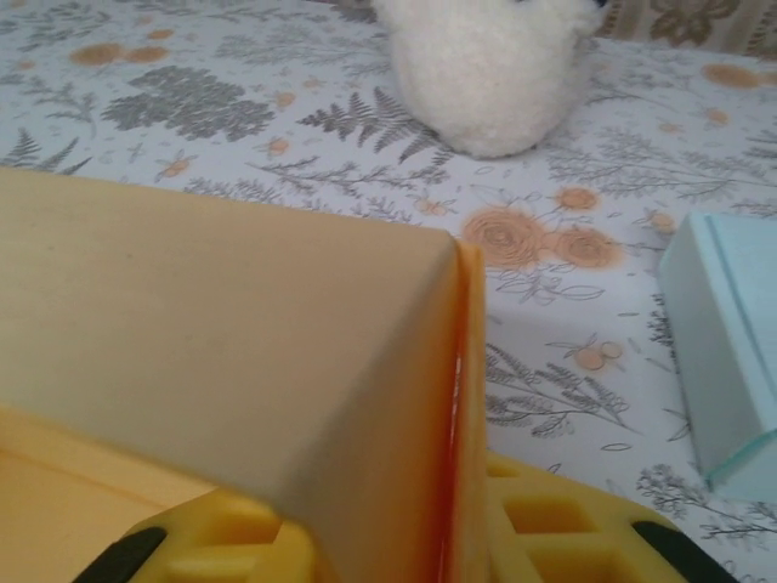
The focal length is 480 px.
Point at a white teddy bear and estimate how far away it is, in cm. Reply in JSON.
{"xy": [486, 62], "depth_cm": 23.4}
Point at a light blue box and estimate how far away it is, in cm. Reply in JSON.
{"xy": [729, 329], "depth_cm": 16.3}
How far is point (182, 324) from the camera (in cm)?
8.2
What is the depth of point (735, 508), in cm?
16.3
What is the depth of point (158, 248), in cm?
10.2
